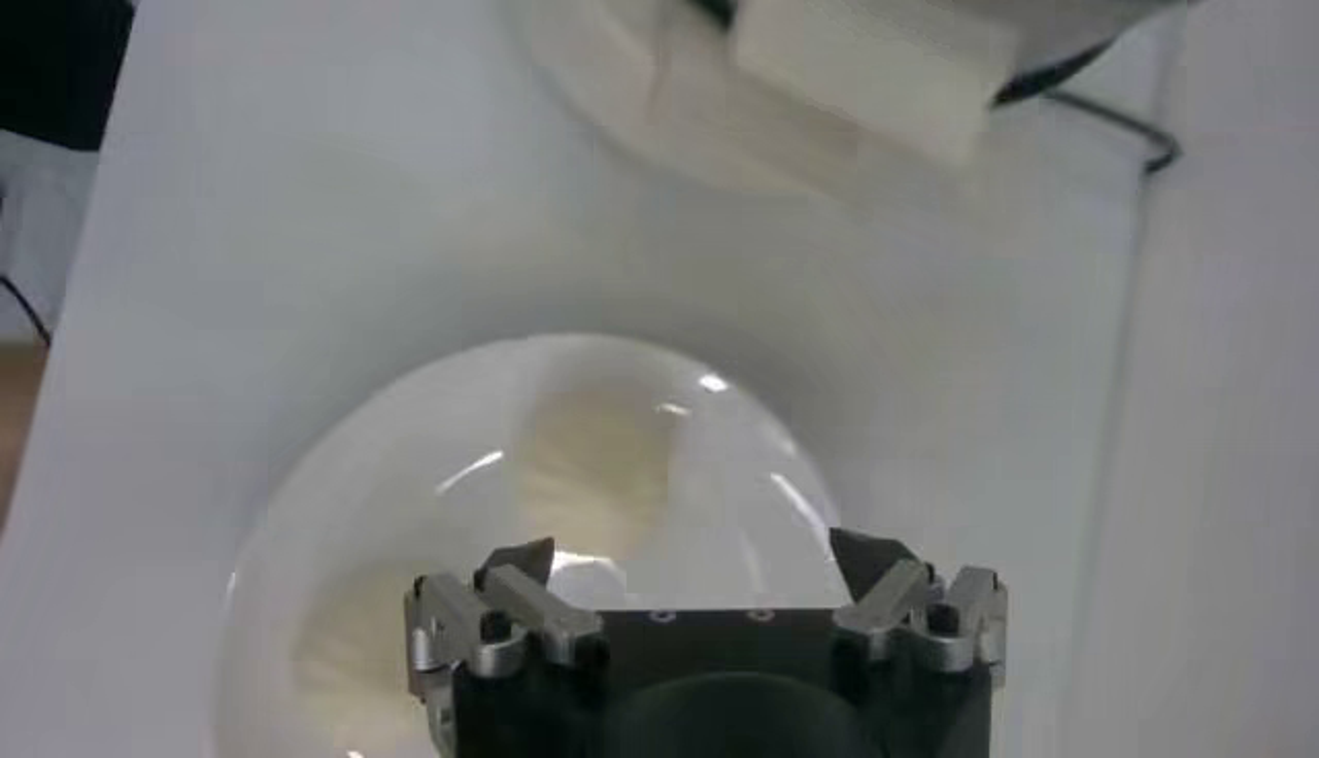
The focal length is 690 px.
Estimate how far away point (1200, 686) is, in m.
0.393
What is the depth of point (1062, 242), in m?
0.461
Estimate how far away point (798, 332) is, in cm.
39.9
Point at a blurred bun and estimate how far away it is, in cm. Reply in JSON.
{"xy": [600, 458], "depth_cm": 35.1}
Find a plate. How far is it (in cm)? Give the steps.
Position in the image: (369, 536)
Edges: (223, 635), (784, 429)
Size in the image = sqrt((784 - 223)**2 + (635 - 429)**2) = 598 px
Physical size ~ 27.7 cm
Depth = focal length * physical size / size in the image = 690 * 27.7 / 598 = 32.0 cm
